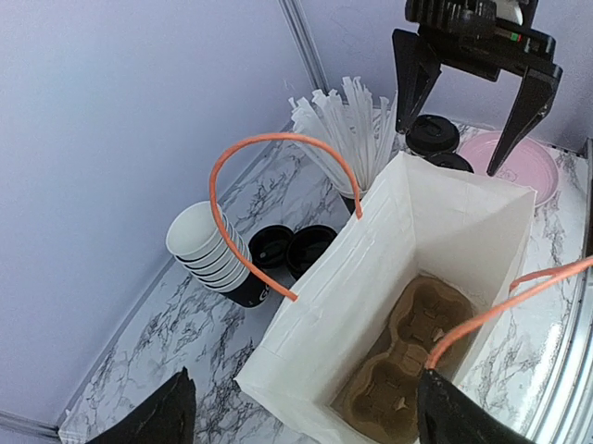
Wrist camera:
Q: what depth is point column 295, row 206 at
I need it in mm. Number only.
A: 619
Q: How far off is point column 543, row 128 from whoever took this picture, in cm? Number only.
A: 52.6
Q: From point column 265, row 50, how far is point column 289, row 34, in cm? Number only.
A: 10.0
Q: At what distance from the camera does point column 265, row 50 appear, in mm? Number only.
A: 681
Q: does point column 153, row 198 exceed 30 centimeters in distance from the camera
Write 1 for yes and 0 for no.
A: 1
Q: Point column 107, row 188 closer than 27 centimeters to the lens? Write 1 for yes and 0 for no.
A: 0
